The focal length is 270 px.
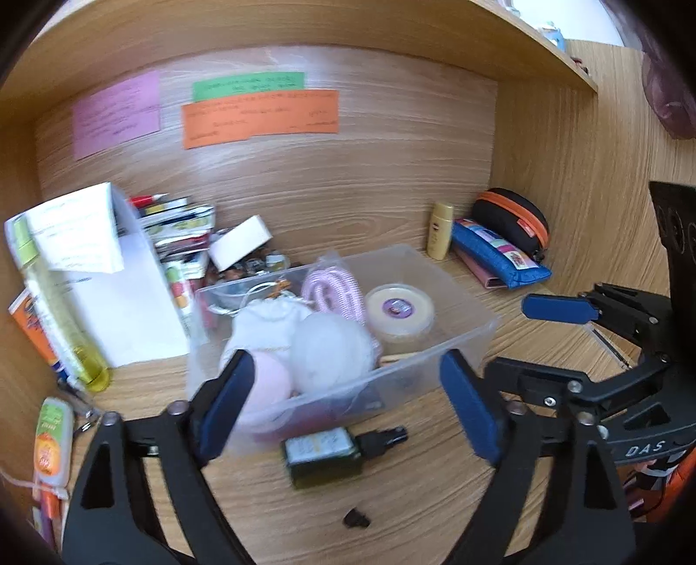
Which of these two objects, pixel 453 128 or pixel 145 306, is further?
pixel 453 128

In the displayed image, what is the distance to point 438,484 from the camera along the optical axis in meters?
0.16

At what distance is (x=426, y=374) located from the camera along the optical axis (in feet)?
0.67

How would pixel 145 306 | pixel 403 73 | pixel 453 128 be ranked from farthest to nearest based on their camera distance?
pixel 453 128 > pixel 403 73 > pixel 145 306

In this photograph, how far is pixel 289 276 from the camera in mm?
282

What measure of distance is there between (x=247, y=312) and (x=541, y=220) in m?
0.43

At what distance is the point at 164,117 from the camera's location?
0.23m

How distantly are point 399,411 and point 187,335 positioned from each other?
24.2cm

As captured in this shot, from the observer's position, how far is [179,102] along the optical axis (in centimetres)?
22.7

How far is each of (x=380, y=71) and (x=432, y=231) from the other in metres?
0.28

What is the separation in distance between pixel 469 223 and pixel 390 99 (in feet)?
0.81

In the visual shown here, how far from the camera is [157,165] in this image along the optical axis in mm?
258

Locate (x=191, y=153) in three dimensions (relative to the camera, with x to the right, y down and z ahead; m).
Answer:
(-0.200, -0.165, 0.272)

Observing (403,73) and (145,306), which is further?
(403,73)

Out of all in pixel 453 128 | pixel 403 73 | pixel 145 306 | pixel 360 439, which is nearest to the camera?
pixel 360 439

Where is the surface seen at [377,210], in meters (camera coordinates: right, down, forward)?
(0.048, -0.116, 0.419)

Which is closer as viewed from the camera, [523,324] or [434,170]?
[523,324]

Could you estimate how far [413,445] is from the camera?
192 mm

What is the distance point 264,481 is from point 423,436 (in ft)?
0.46

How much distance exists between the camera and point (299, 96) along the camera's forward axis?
285 millimetres

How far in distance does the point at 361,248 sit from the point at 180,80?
0.38 meters

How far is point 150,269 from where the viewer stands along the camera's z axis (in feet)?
0.68

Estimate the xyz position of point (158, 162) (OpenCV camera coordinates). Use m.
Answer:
(-0.245, -0.155, 0.256)
